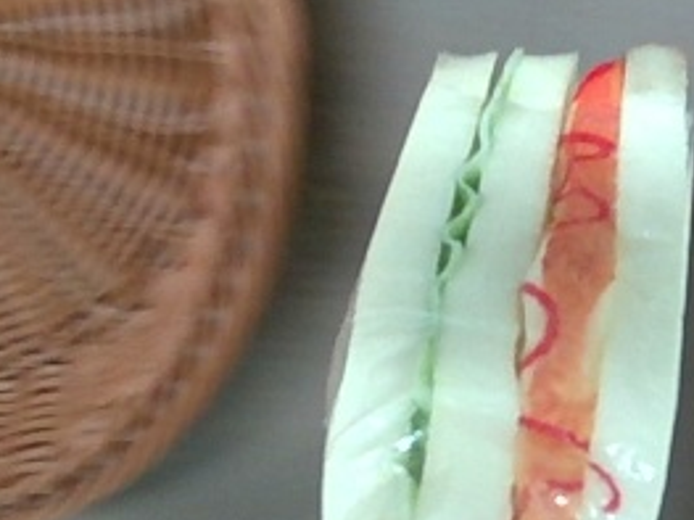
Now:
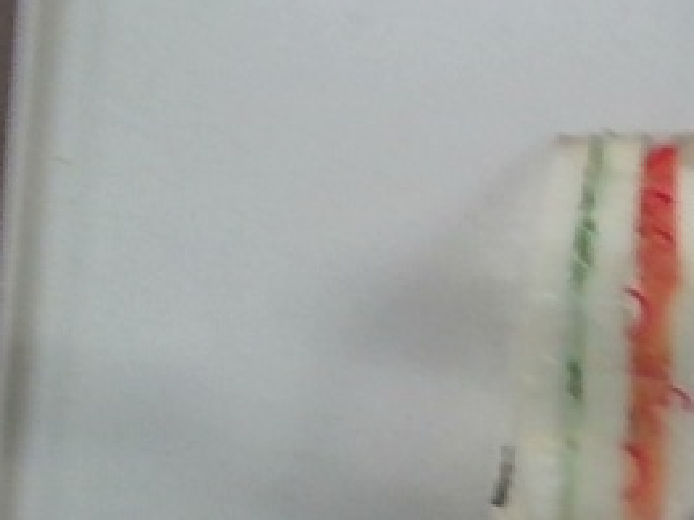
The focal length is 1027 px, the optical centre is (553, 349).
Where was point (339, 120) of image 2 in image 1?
out of view
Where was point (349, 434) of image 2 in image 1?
out of view
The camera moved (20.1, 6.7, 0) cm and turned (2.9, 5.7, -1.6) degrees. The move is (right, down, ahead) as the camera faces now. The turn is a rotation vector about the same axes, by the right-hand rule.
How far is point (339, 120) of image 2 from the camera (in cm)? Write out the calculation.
Same point in image 1: out of view, so can't triangulate
Depth ≈ 30.2 cm
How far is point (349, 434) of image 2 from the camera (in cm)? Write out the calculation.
Same point in image 1: out of view, so can't triangulate
Depth ≈ 32.7 cm
